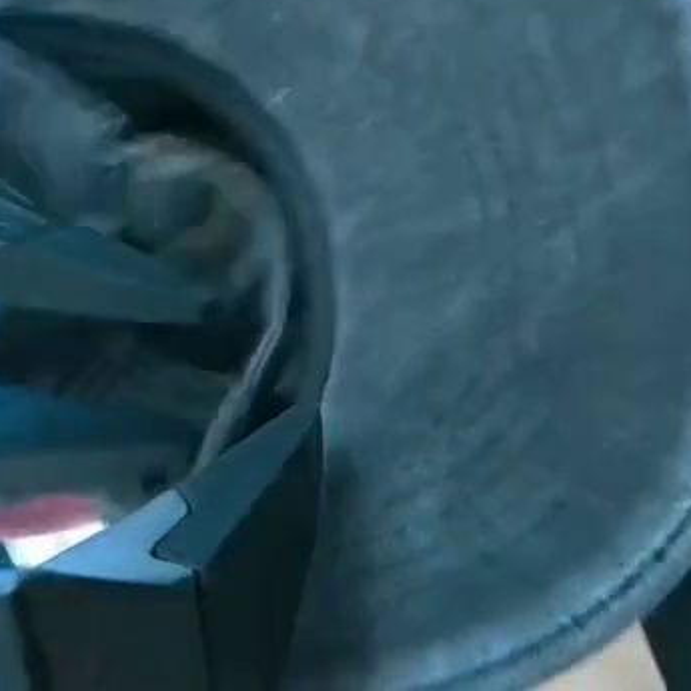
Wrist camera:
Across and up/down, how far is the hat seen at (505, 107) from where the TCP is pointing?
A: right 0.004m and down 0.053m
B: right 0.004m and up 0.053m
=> B
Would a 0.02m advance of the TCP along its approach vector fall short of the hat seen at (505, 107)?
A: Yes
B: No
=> B
